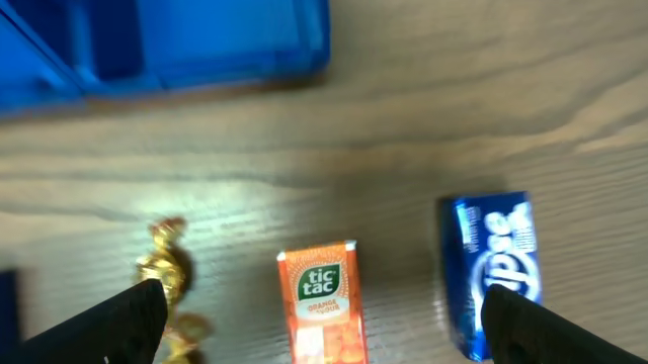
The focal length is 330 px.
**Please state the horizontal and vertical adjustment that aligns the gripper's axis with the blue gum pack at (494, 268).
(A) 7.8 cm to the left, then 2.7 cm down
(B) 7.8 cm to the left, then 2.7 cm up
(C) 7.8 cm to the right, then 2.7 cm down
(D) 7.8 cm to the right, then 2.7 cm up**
C

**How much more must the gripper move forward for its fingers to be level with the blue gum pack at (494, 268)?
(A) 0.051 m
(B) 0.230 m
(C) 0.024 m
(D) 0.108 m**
A

